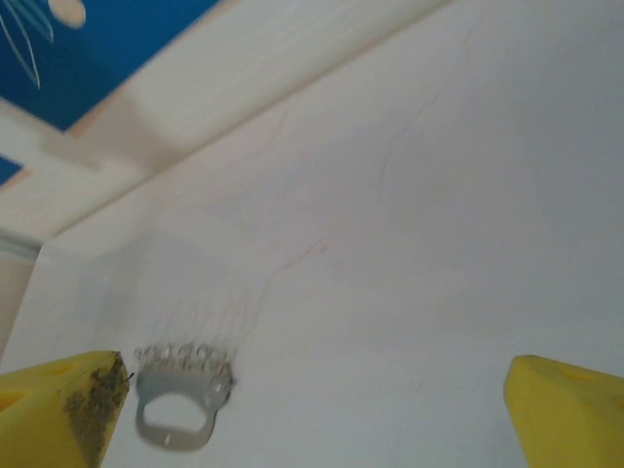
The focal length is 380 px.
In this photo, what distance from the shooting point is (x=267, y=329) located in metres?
0.354

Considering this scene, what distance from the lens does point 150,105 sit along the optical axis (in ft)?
1.677

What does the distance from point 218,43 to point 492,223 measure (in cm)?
35.5

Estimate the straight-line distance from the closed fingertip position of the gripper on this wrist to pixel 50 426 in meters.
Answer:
0.055

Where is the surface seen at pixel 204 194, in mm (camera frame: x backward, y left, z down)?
(-507, 140, -52)

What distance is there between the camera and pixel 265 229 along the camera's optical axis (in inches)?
16.11

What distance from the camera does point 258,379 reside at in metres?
0.337

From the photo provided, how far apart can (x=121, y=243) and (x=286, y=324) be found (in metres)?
0.375

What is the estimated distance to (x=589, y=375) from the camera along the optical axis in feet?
0.259

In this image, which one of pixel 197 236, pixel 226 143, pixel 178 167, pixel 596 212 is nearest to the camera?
pixel 596 212

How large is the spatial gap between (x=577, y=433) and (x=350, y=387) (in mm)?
230

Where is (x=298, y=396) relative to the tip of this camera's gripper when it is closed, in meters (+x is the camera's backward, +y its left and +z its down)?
(-0.214, 0.010, 0.097)

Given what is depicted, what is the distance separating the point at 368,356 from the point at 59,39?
1.545 feet

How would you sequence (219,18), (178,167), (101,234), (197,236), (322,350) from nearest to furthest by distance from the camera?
(322,350) → (219,18) → (197,236) → (178,167) → (101,234)

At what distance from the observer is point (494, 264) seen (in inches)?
10.23

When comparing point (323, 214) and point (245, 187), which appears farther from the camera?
point (245, 187)

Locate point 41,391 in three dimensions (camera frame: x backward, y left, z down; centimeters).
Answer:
(-7.0, 4.9, 2.9)

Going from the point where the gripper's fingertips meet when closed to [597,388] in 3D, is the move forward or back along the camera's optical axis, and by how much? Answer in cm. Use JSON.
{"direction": "back", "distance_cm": 2.1}

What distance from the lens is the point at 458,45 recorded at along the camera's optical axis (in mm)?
353

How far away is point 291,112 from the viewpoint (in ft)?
1.520

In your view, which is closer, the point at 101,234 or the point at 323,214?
the point at 323,214

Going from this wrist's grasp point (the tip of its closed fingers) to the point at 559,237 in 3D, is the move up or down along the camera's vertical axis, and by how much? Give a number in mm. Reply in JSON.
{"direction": "up", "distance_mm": 31}

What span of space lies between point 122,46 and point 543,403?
1.672ft

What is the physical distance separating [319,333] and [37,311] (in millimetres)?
620

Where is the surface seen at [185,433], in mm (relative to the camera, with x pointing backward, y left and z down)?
(-362, 118, 190)

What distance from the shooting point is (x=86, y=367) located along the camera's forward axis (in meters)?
0.080

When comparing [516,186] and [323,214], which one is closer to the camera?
[516,186]
